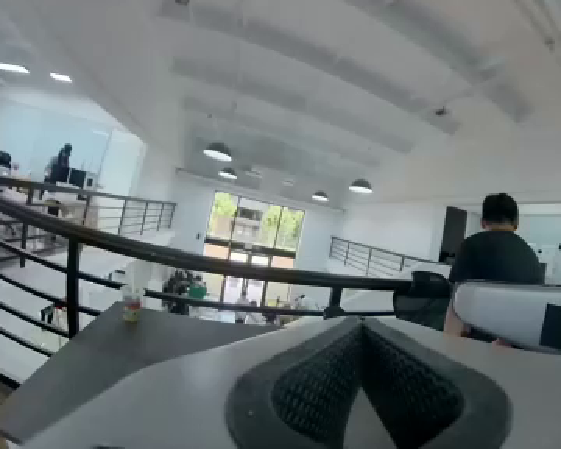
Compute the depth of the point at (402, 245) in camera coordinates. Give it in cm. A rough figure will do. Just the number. 522
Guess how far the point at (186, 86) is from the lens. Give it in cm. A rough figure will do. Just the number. 474
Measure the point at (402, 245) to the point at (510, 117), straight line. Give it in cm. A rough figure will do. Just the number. 374
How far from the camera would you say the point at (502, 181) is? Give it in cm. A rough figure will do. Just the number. 272
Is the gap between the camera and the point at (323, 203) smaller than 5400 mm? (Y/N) N.
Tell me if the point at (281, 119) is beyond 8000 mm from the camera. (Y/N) N.
